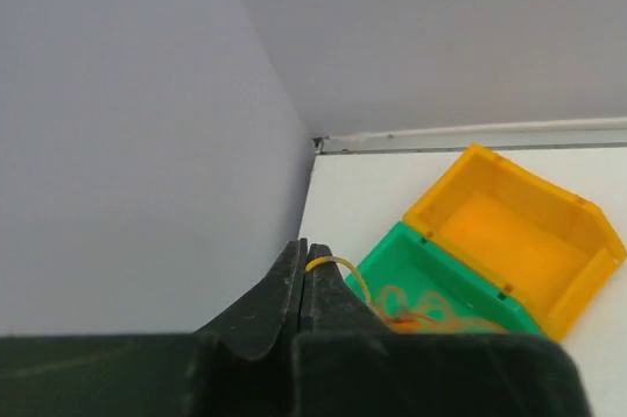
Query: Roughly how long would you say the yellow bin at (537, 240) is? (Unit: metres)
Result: 0.181
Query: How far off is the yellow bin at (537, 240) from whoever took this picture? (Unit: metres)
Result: 0.493
